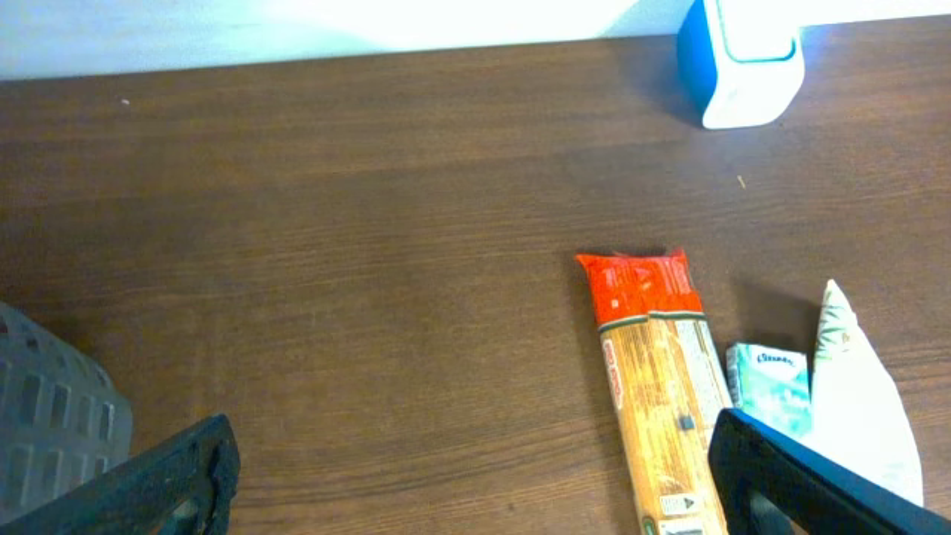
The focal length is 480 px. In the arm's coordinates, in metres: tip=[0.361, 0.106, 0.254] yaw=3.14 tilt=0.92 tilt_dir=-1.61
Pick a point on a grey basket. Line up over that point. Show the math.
Grey basket: at (64, 409)
Where the gripper would land: (456, 487)
Offset right in the image ≈ -0.207 m
Offset up in the image ≈ 0.032 m
Image right, in the arm's axes = (cos(yaw), sin(yaw)) = (cos(3.14), sin(3.14)) = (-1.000, 0.002)
Image up, in the arm's axes = (-sin(yaw), cos(yaw)) = (-0.002, -1.000)
Move = offset right × image right + offset up × image up = -0.207 × (-1.000, 0.002) + 0.032 × (-0.002, -1.000) = (0.207, -0.032) m
Target = tip + move = (0.361, 0.106) + (0.207, -0.032) = (0.568, 0.074) m
Distance to move = √(0.207² + (-0.032)²) = 0.209 m
Lined up to begin with (within 0.02 m)? 0.209 ≥ 0.02, so no
